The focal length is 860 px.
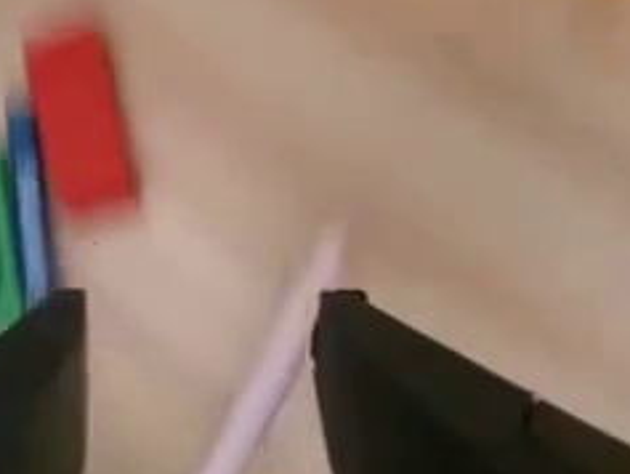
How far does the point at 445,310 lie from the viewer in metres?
0.206

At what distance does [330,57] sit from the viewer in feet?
0.666

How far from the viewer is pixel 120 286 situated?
8.49 inches

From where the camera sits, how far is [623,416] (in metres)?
0.203

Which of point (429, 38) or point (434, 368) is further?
point (429, 38)

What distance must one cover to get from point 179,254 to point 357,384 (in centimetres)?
12.5

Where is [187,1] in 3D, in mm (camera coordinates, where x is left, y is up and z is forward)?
(31, 57, 206)

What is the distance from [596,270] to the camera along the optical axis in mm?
201

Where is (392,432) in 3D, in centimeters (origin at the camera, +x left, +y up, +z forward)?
(-0.7, -1.8, 8.7)

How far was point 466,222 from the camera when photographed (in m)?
0.203

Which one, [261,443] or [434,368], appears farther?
[261,443]

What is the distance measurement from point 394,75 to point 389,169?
0.069 ft

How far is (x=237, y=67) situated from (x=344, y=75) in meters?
0.025

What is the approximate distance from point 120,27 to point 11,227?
0.058 metres

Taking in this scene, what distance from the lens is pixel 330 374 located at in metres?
0.102

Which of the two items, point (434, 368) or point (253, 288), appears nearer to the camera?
point (434, 368)

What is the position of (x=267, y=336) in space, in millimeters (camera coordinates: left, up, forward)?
(12, -24, 212)

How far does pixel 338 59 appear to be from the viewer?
203 mm

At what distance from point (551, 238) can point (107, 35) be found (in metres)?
0.113

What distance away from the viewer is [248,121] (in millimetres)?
207
